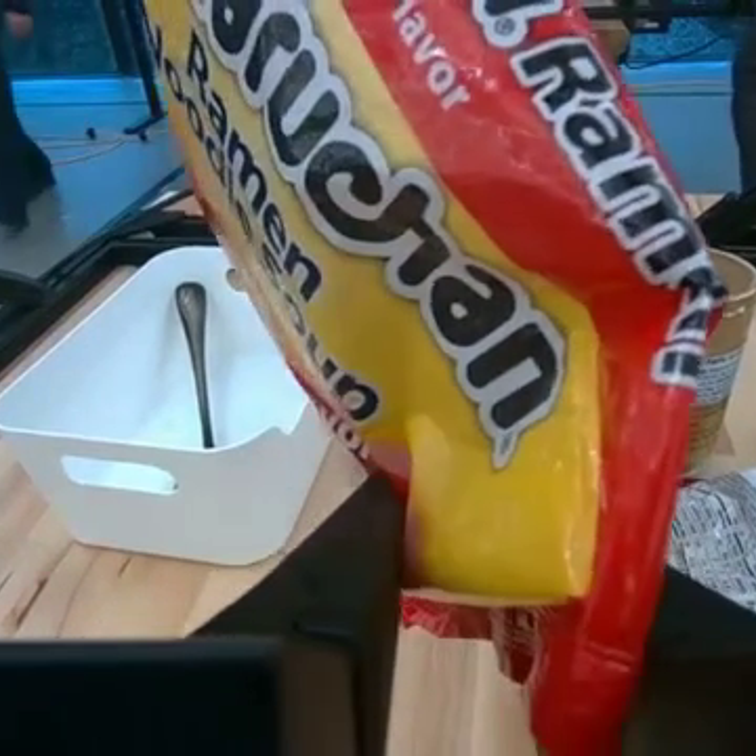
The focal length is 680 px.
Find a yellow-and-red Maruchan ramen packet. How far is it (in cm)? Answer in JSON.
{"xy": [435, 187], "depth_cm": 7.9}
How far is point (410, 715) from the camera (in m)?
0.27
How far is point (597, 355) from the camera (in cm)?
7.3
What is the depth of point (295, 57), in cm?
8.7
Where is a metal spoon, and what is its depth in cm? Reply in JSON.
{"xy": [192, 301], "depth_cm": 45.0}
